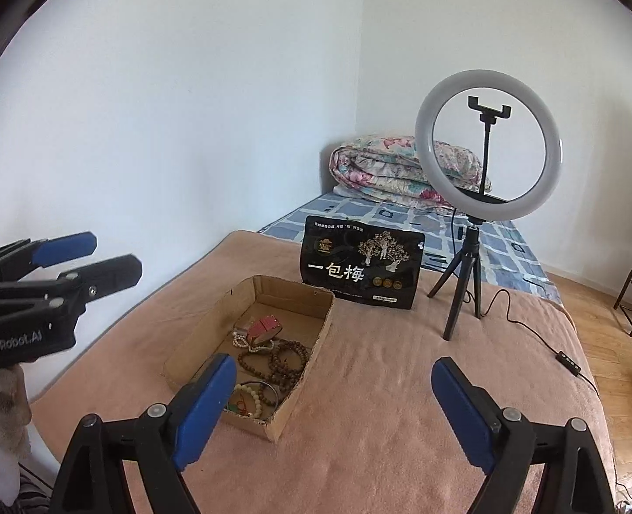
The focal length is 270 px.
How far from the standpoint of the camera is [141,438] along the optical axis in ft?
0.179

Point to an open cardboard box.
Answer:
[311, 340]

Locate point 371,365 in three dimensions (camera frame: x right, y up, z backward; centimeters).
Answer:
(8.5, -16.7, -38.6)

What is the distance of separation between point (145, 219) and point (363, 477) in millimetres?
602

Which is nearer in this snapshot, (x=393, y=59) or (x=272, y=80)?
(x=272, y=80)

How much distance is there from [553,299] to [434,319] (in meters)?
0.471

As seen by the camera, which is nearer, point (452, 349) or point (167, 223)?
point (452, 349)

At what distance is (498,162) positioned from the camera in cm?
128.5

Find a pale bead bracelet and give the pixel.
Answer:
(252,398)

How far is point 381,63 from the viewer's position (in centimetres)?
131.7

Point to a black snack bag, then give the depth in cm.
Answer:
(361, 261), 51.9 cm

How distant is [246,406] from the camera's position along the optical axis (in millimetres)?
307

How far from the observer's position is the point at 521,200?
13.05 inches

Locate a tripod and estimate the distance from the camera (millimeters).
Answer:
(472,241), 417 millimeters

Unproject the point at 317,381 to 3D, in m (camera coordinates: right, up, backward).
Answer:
(0.000, -0.179, -0.358)

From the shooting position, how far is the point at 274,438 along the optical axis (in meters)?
0.261

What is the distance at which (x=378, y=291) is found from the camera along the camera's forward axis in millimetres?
511

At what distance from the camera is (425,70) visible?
48.78 inches

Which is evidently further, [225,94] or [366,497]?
[225,94]

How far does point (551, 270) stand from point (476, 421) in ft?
6.642

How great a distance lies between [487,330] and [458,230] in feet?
2.059
